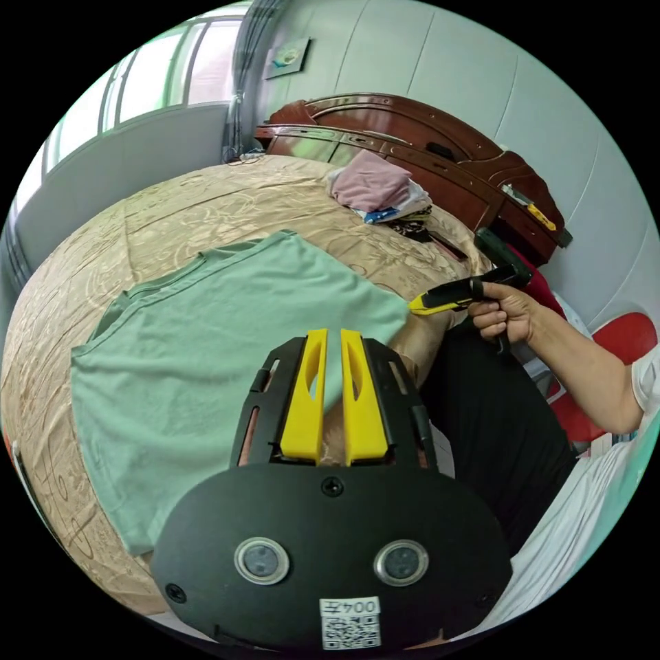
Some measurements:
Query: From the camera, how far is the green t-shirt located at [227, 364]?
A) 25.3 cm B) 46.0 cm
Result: A) 25.3 cm
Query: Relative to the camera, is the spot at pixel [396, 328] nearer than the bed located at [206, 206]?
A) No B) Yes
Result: B) Yes
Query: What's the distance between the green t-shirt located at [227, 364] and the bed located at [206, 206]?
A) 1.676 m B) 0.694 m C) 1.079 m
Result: B) 0.694 m
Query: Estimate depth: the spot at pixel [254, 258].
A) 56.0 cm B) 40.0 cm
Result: B) 40.0 cm
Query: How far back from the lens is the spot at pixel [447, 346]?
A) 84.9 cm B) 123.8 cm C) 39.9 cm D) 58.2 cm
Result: C) 39.9 cm
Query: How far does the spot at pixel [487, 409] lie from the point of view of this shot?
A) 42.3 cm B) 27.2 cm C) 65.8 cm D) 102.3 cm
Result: B) 27.2 cm
